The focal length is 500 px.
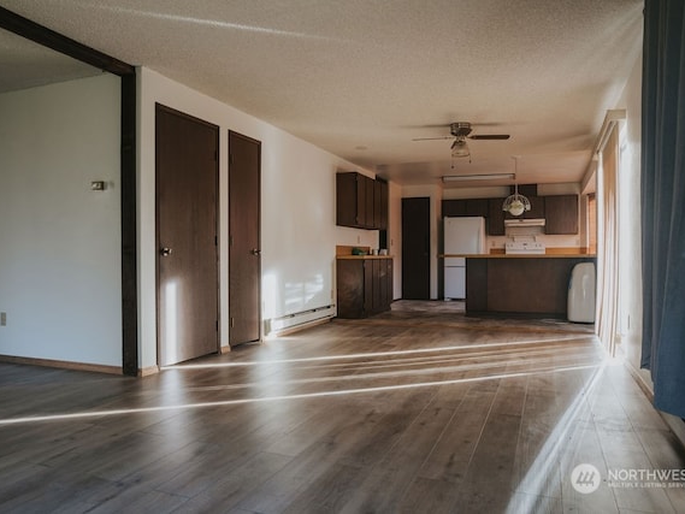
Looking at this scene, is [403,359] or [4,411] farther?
[403,359]

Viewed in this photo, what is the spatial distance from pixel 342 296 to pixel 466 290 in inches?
72.4

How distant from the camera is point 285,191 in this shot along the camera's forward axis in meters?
5.97

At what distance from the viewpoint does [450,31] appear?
326 centimetres

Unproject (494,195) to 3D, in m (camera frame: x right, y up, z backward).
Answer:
(3.26, 1.32, -10.90)

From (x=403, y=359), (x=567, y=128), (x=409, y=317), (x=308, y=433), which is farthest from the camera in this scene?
(x=409, y=317)

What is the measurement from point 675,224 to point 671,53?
737 mm

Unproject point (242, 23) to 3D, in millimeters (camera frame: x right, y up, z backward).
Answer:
(-619, 1444, -3103)

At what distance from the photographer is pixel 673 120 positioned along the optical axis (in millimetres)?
2038

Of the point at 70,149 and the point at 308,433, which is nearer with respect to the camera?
the point at 308,433

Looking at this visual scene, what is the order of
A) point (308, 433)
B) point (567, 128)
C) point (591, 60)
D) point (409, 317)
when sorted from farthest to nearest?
point (409, 317) > point (567, 128) > point (591, 60) > point (308, 433)

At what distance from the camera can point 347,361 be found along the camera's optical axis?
14.3 feet

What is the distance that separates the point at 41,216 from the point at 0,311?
0.97 metres

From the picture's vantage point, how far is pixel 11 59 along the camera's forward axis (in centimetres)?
372

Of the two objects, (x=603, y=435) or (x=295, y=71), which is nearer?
(x=603, y=435)

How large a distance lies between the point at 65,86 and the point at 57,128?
36cm

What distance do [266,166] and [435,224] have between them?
5608 millimetres

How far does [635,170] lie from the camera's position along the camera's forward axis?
12.8 ft

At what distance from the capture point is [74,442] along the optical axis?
2.45 meters

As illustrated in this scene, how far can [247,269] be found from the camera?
519cm

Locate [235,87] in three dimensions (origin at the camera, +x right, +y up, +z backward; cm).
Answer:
(-92, 146, -432)

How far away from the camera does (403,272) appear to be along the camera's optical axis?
34.6 ft

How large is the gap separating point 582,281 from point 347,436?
520 cm
